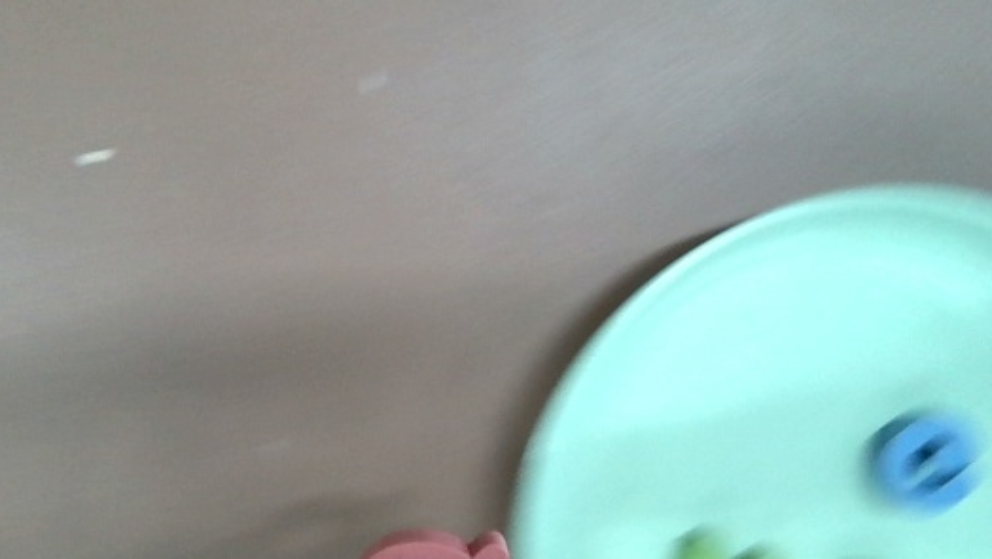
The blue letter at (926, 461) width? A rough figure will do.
around 32 millimetres
